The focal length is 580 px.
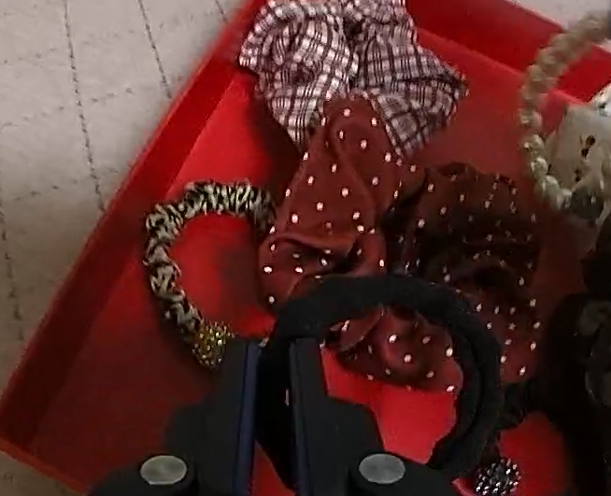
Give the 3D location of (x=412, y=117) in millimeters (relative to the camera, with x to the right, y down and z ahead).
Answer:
(38, -46, 197)

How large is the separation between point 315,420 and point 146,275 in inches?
3.50

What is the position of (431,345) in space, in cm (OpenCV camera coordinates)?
(3.5, 2.7, 15.7)

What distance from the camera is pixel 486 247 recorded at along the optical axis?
16.8 cm

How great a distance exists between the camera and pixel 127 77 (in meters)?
0.211

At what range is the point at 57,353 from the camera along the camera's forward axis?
13.5cm

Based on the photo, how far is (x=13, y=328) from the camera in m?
0.155

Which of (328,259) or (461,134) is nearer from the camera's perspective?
(328,259)

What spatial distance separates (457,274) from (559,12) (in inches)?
9.14

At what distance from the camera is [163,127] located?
156 millimetres

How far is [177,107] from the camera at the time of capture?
0.162 metres

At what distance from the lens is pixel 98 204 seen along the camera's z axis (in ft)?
0.596

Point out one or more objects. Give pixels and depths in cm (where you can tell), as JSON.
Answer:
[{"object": "animal-print hair tie", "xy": [186, 255]}, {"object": "beige bead bracelet", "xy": [550, 134]}, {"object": "red tray", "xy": [130, 274], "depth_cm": 16.5}, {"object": "plaid scrunchie", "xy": [354, 49], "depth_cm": 20.3}, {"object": "black hair tie", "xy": [429, 320]}]

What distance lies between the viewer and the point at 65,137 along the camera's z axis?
192 millimetres

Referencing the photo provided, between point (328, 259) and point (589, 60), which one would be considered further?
point (589, 60)

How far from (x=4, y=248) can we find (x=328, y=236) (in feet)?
0.340
